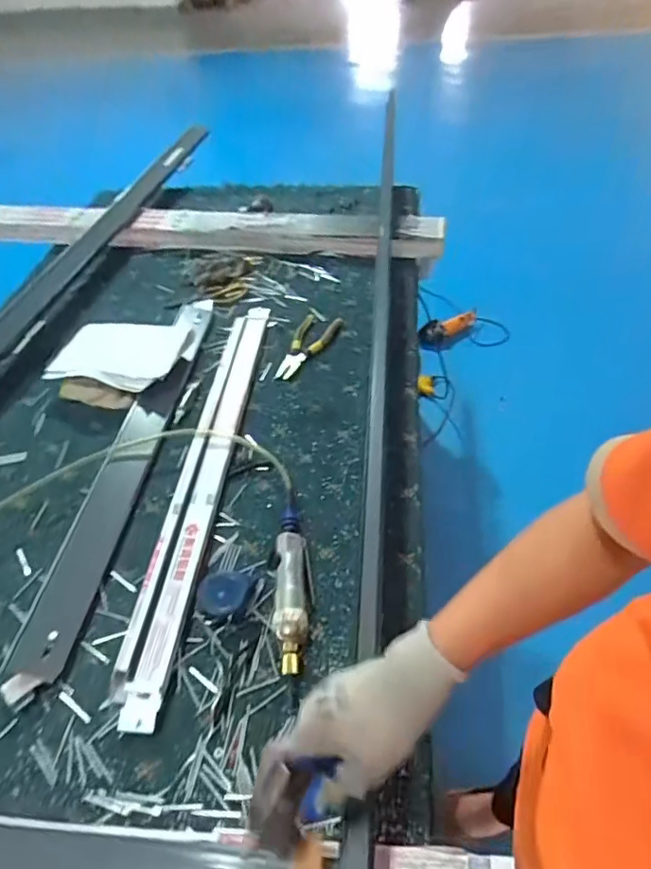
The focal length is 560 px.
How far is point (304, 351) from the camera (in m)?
1.066
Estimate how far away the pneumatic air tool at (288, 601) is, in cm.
72.5
